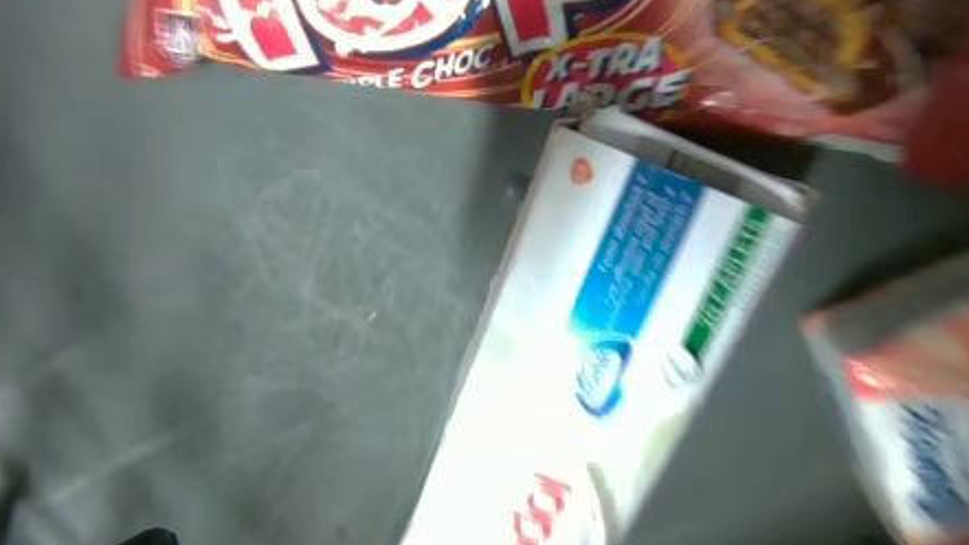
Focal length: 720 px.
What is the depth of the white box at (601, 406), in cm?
14.9
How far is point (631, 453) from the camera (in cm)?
15.0
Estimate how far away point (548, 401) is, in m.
0.15
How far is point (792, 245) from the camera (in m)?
0.16
